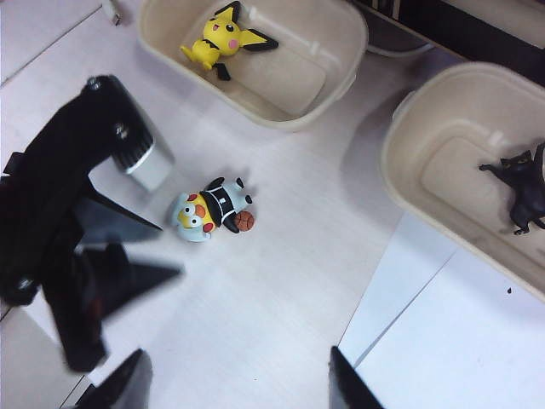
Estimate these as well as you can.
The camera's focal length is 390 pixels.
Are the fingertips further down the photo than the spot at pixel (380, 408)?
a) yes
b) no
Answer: b
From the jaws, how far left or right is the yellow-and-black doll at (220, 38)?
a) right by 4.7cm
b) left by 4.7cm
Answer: b
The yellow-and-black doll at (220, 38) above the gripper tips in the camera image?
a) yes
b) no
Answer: a
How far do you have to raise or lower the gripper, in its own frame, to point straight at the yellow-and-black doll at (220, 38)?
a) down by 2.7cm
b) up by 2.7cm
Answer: b
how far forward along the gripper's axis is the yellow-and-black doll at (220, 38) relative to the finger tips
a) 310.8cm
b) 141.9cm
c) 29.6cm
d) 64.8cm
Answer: c
